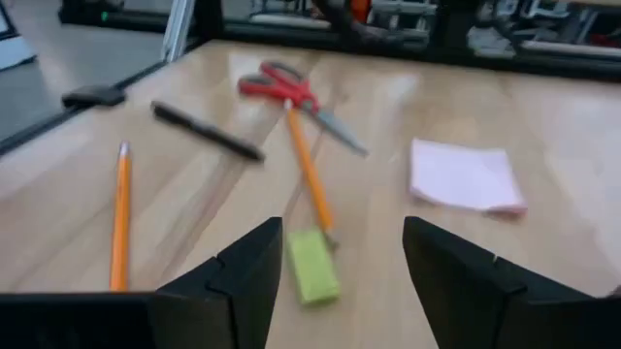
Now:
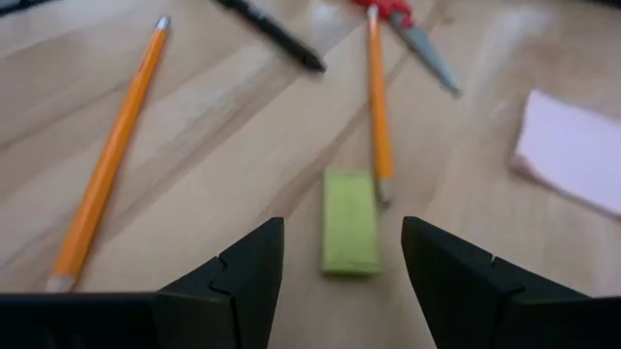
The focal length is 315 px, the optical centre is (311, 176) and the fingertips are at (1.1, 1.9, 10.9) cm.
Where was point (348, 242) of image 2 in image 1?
[316, 277]
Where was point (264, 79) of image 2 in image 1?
[220, 176]
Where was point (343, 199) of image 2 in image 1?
[303, 251]
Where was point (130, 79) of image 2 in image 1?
[112, 198]
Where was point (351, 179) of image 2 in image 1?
[305, 237]
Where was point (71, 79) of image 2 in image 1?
[60, 212]
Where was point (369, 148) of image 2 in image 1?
[312, 211]
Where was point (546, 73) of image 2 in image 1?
[421, 123]
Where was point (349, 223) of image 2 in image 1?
[312, 266]
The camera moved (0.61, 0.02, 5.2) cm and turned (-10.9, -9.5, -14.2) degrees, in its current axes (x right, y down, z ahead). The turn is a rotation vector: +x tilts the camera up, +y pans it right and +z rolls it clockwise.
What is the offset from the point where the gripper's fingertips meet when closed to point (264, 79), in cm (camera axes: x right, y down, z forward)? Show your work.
Same point in image 1: (220, 176)
Lens distortion: small
With the camera's turn undone = (220, 176) rotated by (10.9, 9.5, 14.2) degrees = (283, 101)
Disparity in y = 101 − 79 = 22 px
Pixels from centre = 101 − 176 = -75 px
Depth = (focal length × move down − pixels from centre × move ahead) / disparity = (315 × 0.02 − (-75) × 5.2) / 22 = (6.3 − (-390)) / 22 = 396.3 / 22 = 18.0 cm
Right of the camera = (x − centre x) × depth / focal length = (264 − 311) × 18.0 / 315 = -2.7 cm
Down from the camera = (y − centre y) × depth / focal length = (79 − 176) × 18.0 / 315 = -5.5 cm
From the fingertips = (right, down, depth) − fingertips = (-2.7, -5.5, 18.0) − (1.1, 1.9, 10.9) = (-3.8, -7.4, 7.1) cm
Between the fingers? no
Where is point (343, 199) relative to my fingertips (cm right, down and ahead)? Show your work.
Same point in image 1: (303, 251)
Lens distortion: small
With the camera's turn undone = (303, 251) rotated by (10.9, 9.5, 14.2) degrees = (344, 193)
Disparity in y = 193 − 199 = -6 px, too small to triangulate
Depth by eye ≈ 12.4 cm
Right of the camera = (x − centre x) × depth / focal length = (343 − 311) × 12.4 / 315 = 1.3 cm
Down from the camera = (y − centre y) × depth / focal length = (199 − 176) × 12.4 / 315 = 0.9 cm
From the fingertips = (right, down, depth) − fingertips = (1.3, 0.9, 12.4) − (1.1, 1.9, 10.9) = (0.2, -1.0, 1.5) cm
Between the fingers? no
